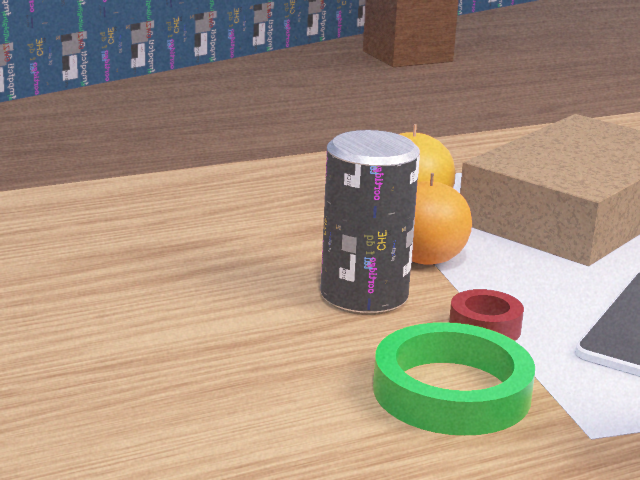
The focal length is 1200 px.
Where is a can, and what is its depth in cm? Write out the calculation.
Location: (369, 221)
Endpoints: (360, 314), (375, 130)
Size in the image = √((375 - 360)² + (314 - 130)²) = 185 px
Physical size ≈ 13.4 cm
Depth = focal length · physical size / size in the image = 1200 · 13.4 / 185 = 86.9 cm
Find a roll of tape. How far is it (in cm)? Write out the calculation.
Location: (447, 403)
Endpoints: (374, 372), (533, 385)
Size in the image = √((533 - 374)² + (385 - 372)²) = 160 px
Physical size ≈ 9.9 cm
Depth = focal length · physical size / size in the image = 1200 · 9.9 / 160 = 74.2 cm
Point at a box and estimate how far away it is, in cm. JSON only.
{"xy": [560, 189], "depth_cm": 96.2}
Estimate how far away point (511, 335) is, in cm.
83.7
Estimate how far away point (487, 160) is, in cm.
101.9
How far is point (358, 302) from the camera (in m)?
0.864
